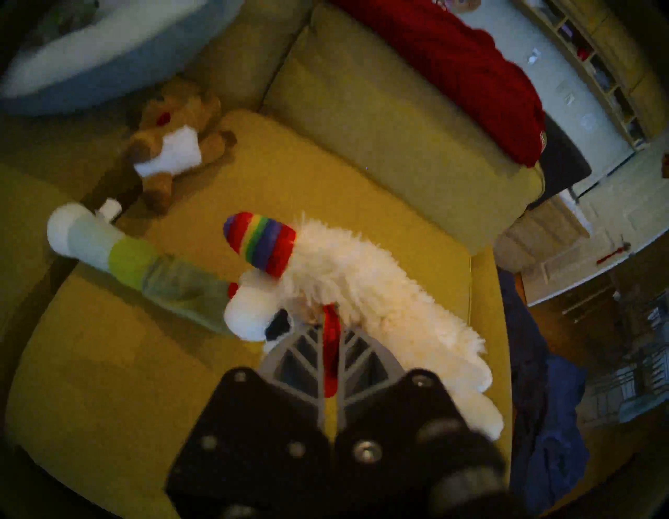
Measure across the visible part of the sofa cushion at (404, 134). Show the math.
Real size ≈ 20.8 cm
Edges: (374, 179), (436, 88)
Size in pixels = √((436 - 374)² + (179 - 88)²) = 110 px
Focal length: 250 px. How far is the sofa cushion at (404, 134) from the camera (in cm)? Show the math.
Depth = focal length × real size / size in pixels = 250 × 20.8 / 110 = 47.3 cm
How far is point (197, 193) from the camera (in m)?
0.316
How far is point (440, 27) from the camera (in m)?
0.411
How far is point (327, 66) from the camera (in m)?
0.448
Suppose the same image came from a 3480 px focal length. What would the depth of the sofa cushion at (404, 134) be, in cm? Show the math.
Depth = focal length × real size / size in pixels = 3480 × 20.8 / 110 = 658.0 cm
